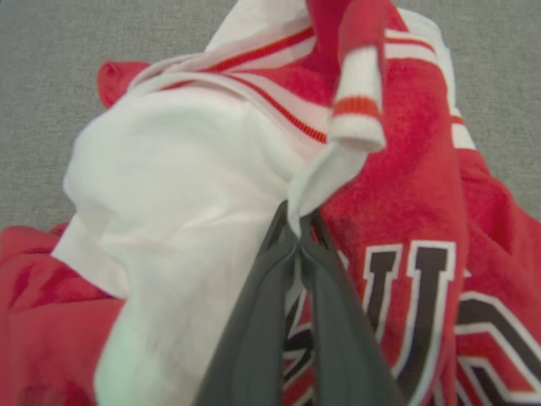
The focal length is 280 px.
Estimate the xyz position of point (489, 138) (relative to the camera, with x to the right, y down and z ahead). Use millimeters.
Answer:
(104, -30, 121)

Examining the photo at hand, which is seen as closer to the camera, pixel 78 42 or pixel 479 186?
pixel 479 186

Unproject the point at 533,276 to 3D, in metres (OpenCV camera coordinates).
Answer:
(0.092, 0.026, 0.088)

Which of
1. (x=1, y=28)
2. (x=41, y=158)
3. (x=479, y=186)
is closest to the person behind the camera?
(x=479, y=186)

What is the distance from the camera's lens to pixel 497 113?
0.12 metres

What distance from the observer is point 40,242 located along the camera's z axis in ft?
0.38

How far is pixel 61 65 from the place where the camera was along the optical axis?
15.9 centimetres

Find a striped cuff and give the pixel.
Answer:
(357, 106)

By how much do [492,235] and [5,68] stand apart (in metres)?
0.28

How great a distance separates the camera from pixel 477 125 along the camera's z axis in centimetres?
12.3

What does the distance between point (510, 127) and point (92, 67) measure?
0.727ft

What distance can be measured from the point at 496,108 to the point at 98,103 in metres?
0.20

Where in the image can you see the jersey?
(414,186)

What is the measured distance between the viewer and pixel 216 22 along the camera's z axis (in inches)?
5.94

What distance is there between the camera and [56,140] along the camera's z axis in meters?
0.15

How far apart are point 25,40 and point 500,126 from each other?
279 millimetres

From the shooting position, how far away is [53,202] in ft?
0.46

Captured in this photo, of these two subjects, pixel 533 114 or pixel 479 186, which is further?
pixel 533 114

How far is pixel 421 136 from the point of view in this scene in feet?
0.30
